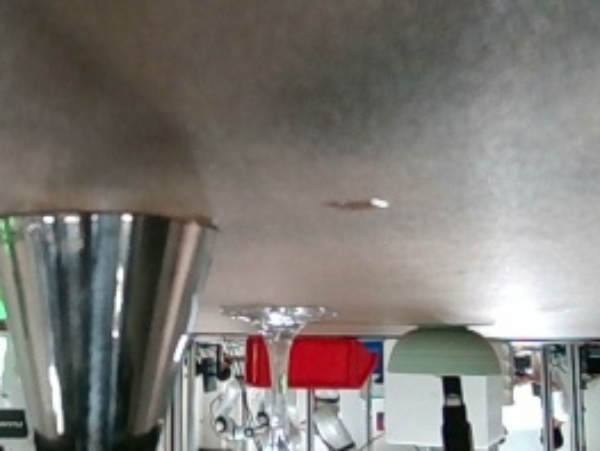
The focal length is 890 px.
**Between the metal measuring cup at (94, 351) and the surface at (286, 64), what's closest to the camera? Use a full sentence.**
Of the metal measuring cup at (94, 351) and the surface at (286, 64), the one in front from the camera's view is the surface at (286, 64).

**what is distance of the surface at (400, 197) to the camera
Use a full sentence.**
In this image, the depth of the surface at (400, 197) is roughly 12.9 cm.

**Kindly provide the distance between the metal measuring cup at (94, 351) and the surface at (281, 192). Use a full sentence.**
As the crow flies, the metal measuring cup at (94, 351) to the surface at (281, 192) is 4.2 cm.

